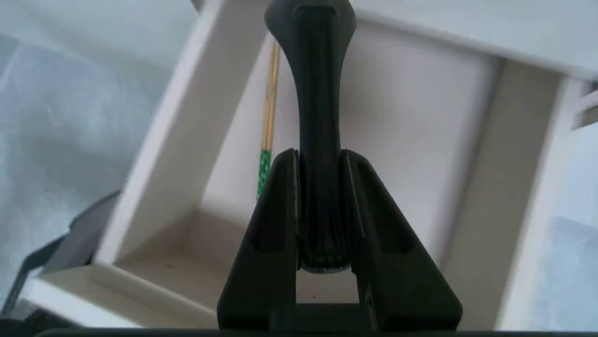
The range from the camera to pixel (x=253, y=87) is 454 mm.
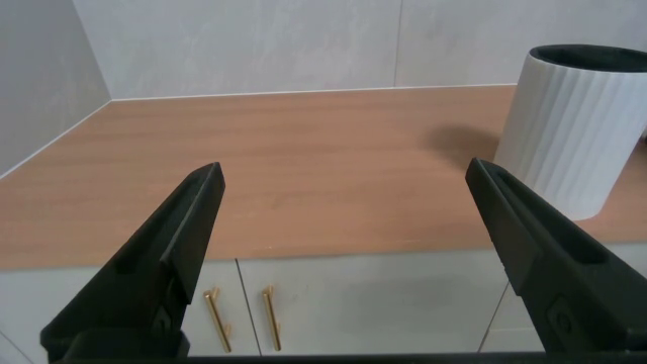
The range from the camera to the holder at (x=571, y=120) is 346 mm.
